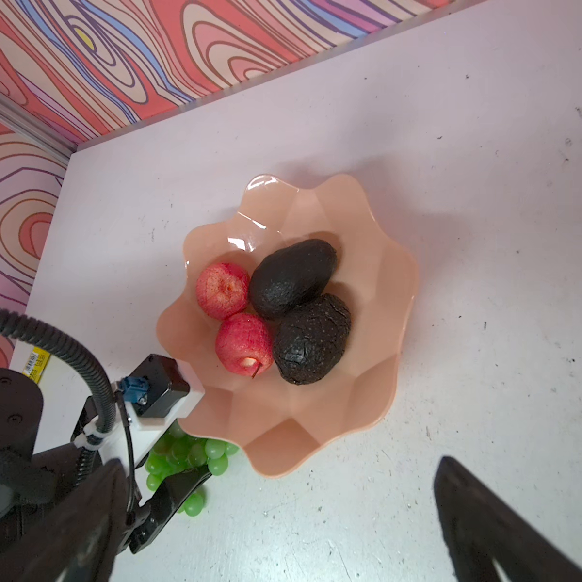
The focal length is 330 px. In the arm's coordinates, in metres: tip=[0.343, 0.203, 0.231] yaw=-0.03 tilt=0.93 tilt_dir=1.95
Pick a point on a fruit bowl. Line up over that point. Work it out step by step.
Fruit bowl: at (282, 419)
Where the gripper would land: (392, 439)
Offset right in the image: about -0.091 m
Offset up in the image: about 0.015 m
Image right, in the arm's axes = (cos(yaw), sin(yaw)) = (cos(-0.03), sin(-0.03)) = (1.000, -0.030)
Image up, in the arm's axes = (-sin(yaw), cos(yaw)) = (0.030, 1.000)
Move = offset right * image right + offset up * image up = -0.091 * (1.000, -0.030) + 0.015 * (0.030, 1.000) = (-0.091, 0.018) m
New position = tip + move = (0.343, 0.203) + (-0.091, 0.018) = (0.252, 0.221) m
Length of the move = sqrt((-0.091)^2 + 0.018^2) = 0.093 m
Lined up already (within 0.02 m)? 0.093 >= 0.02, so no
